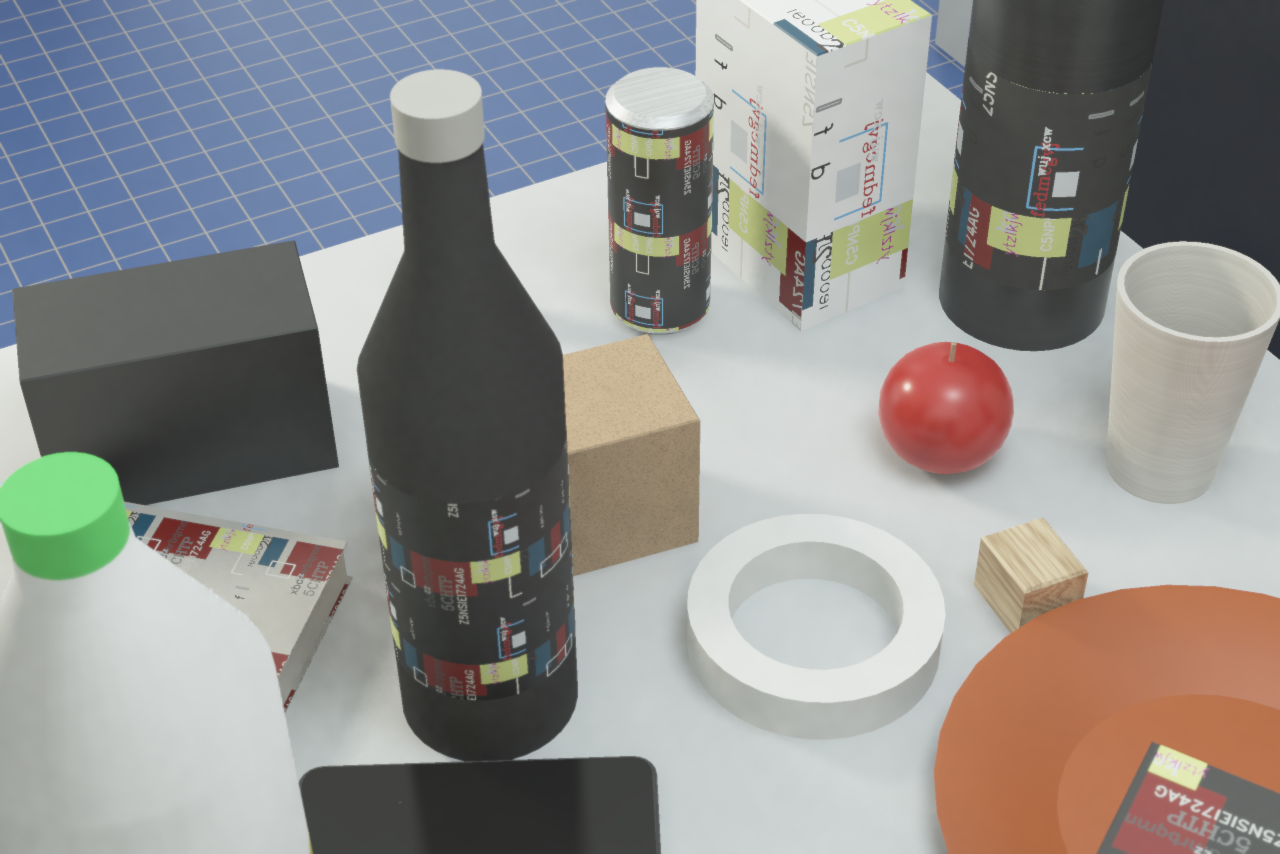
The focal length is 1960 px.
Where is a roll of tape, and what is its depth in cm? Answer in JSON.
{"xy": [803, 690], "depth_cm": 81.5}
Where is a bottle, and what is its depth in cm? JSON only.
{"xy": [468, 453], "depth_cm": 70.3}
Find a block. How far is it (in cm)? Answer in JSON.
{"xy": [1027, 573], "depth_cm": 85.2}
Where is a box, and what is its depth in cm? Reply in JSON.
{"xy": [814, 145], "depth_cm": 95.3}
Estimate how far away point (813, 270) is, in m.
1.006
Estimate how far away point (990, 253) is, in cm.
98.6
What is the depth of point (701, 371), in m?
1.007
